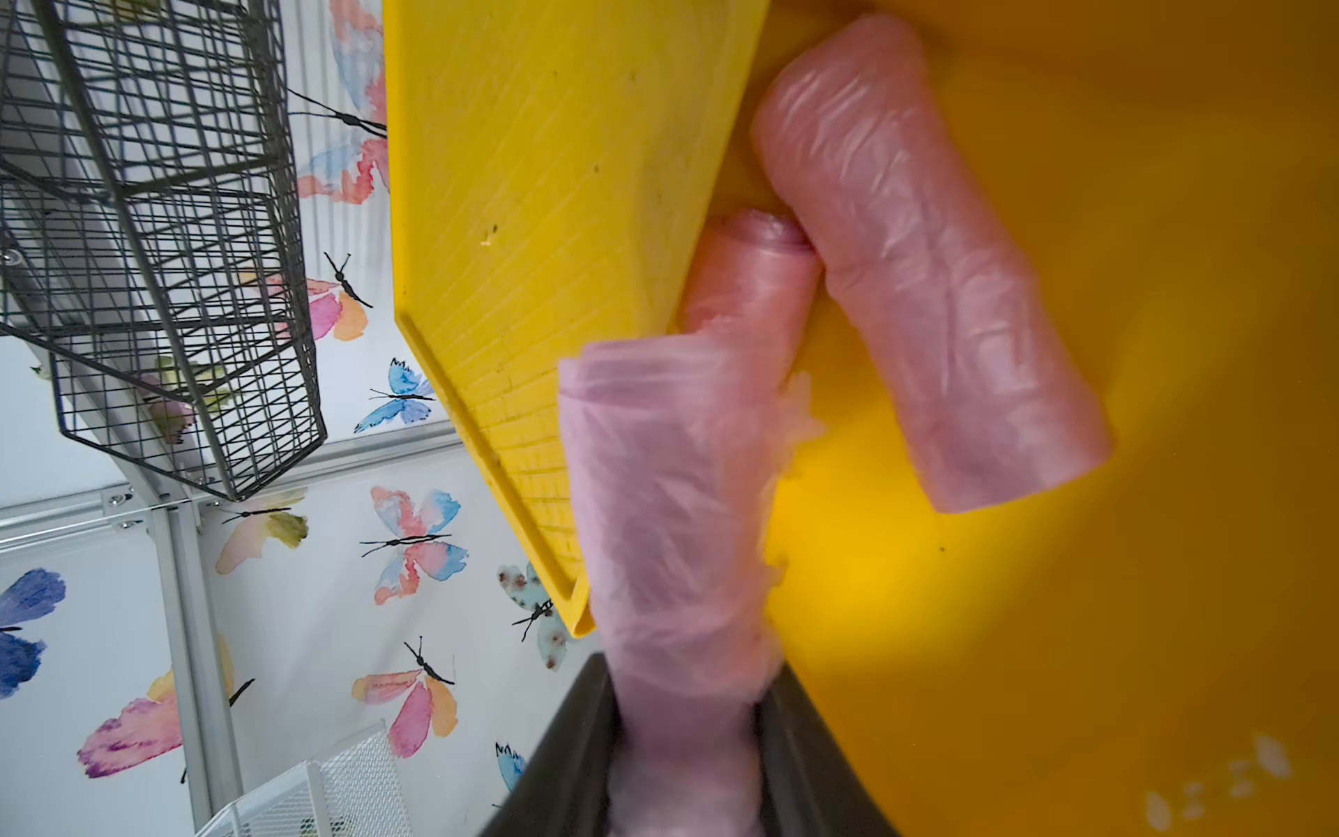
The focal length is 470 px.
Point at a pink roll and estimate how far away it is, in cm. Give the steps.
Location: (932, 277)
Edge pixels: (813, 48), (1035, 492)
Size in the image = sqrt((1035 - 813)^2 + (492 - 48)^2) = 496 px
Real size: about 10.0 cm
Depth = focal length * real size / size in the image = 470 * 10.0 / 496 = 9.5 cm
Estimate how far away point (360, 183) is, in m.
0.372
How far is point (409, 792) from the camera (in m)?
0.511
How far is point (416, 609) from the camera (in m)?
0.591
